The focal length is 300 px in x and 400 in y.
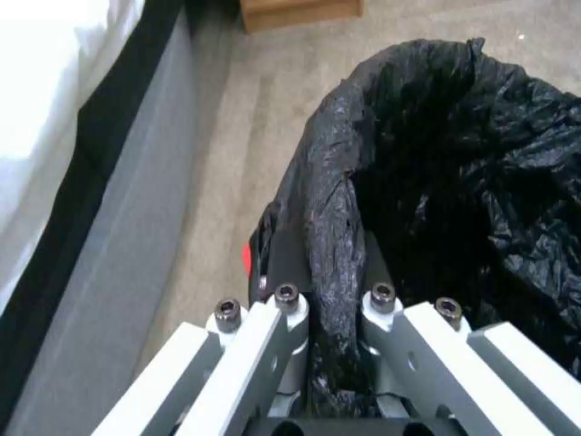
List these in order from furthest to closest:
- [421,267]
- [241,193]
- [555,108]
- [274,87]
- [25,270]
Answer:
[274,87] > [241,193] > [25,270] > [421,267] > [555,108]

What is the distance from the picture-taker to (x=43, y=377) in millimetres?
365

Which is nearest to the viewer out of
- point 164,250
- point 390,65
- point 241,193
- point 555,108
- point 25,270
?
point 390,65

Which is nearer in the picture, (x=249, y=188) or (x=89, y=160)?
(x=89, y=160)

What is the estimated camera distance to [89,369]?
1.417 ft

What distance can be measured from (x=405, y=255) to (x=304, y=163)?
113 millimetres

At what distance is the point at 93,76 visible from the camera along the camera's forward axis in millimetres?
394

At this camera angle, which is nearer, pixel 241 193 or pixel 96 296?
pixel 96 296

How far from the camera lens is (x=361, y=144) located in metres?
0.131

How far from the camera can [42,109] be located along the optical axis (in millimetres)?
306

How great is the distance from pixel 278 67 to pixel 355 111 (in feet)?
2.712

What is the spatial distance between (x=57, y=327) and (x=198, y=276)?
0.248 metres

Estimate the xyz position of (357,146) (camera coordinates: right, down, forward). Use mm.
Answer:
(28, -24, 128)

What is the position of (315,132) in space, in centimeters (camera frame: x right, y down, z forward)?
(1.0, -3.0, 13.2)

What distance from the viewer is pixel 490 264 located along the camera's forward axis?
0.202 meters

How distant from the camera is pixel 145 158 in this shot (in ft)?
1.799

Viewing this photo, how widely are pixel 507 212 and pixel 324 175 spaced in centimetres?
14.6

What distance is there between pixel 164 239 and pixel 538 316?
0.584m

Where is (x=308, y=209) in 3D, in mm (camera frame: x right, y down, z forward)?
(6, -4, 116)

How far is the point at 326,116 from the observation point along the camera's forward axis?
5.30 inches

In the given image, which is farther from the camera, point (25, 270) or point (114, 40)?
point (114, 40)

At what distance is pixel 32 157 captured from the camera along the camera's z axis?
0.299m

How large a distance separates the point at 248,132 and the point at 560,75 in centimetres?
75.7
